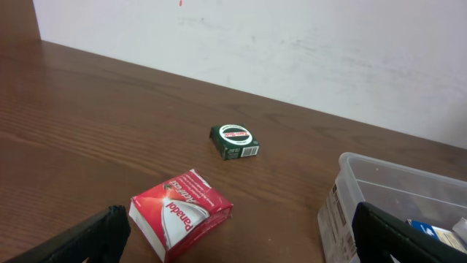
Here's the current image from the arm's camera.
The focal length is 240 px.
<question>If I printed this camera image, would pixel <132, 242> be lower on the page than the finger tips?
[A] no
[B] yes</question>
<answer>B</answer>
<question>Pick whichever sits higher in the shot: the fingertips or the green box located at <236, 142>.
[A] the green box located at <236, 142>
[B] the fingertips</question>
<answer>A</answer>
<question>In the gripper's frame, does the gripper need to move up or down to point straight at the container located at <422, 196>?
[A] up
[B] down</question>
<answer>B</answer>
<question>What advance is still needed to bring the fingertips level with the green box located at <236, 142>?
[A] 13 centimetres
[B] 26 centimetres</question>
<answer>B</answer>
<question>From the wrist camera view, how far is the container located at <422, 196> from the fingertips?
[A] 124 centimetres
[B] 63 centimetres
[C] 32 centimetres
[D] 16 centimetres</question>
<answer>C</answer>
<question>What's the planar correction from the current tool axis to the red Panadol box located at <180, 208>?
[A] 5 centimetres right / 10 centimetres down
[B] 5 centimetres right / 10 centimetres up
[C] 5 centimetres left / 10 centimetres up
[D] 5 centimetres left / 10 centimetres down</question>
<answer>D</answer>
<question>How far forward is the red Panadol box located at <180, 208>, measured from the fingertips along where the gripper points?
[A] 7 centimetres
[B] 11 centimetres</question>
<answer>B</answer>
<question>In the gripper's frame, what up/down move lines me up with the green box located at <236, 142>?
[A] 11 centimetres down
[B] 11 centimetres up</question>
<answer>A</answer>
